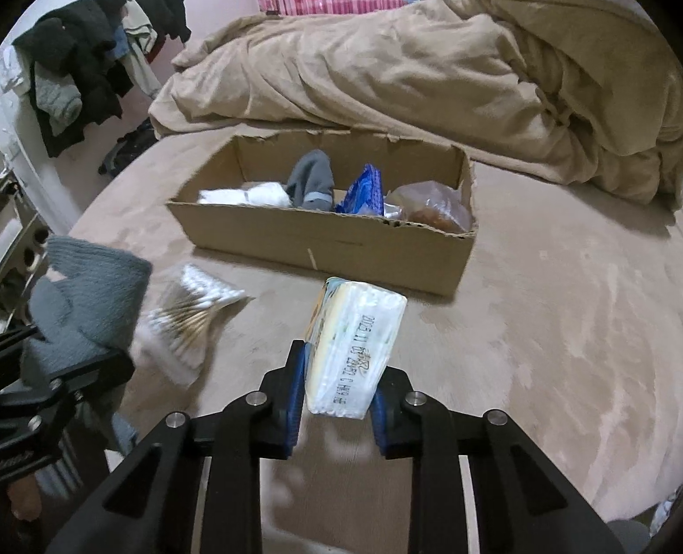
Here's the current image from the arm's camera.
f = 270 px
camera range to the surface at <484, 408> (millimeters) ... 148
depth to the rumpled tan duvet at <383, 67> (millimeters) ... 286
estimated depth of the surface at <406, 149> (millimeters) ... 226
camera-nearest of the blue packet at <365, 195> and the grey sock at <312, 182> ... blue packet
the bed at <559, 296> z-depth (millimeters) ... 186
